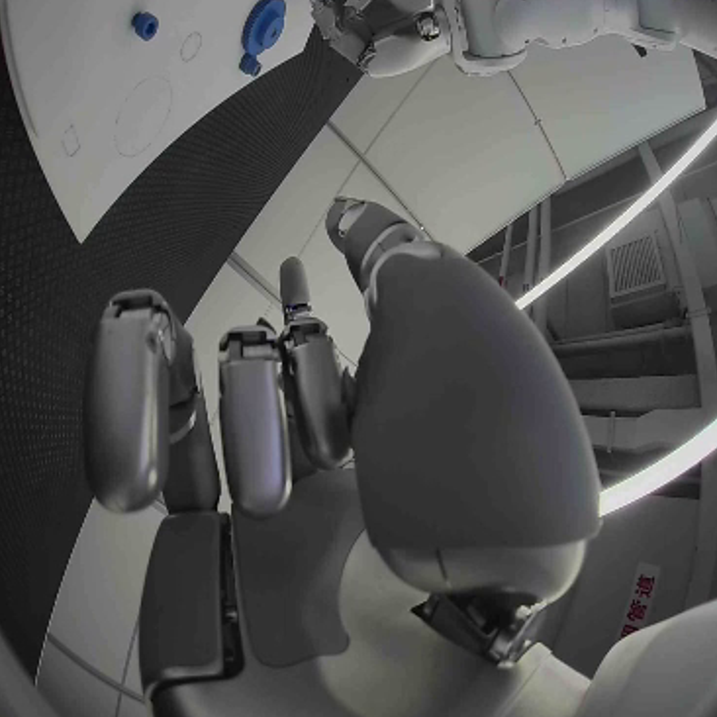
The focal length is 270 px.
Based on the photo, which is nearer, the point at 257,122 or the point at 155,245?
the point at 155,245

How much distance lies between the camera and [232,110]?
27.4 centimetres

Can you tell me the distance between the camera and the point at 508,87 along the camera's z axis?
0.970 meters

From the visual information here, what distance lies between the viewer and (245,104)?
0.972 ft

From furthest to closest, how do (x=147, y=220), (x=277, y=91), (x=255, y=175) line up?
(x=255, y=175) > (x=277, y=91) > (x=147, y=220)

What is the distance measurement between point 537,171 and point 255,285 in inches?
69.48

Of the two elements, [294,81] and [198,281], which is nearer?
[294,81]

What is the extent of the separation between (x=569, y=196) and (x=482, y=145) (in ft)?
9.967

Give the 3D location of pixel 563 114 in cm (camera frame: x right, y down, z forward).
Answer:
(118.9, -108.3, 94.3)

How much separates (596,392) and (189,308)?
2851 mm

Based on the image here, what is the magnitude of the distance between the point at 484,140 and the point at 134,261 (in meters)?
1.652

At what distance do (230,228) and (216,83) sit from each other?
50.3 centimetres

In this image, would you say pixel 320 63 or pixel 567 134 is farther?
pixel 567 134

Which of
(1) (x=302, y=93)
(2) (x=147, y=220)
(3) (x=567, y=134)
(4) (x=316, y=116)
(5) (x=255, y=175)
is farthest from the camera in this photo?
(3) (x=567, y=134)

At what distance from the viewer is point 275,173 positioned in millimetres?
755

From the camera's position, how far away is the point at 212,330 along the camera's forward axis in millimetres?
1244

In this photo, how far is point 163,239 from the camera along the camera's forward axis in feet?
1.056

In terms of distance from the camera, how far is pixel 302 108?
555mm

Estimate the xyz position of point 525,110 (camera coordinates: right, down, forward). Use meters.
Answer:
(0.959, -1.097, 1.017)

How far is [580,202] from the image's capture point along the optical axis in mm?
2657

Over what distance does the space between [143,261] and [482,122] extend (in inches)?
64.01

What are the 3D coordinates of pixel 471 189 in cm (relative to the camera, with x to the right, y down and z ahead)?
(68.8, -81.1, 135.8)

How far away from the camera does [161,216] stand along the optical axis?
278mm
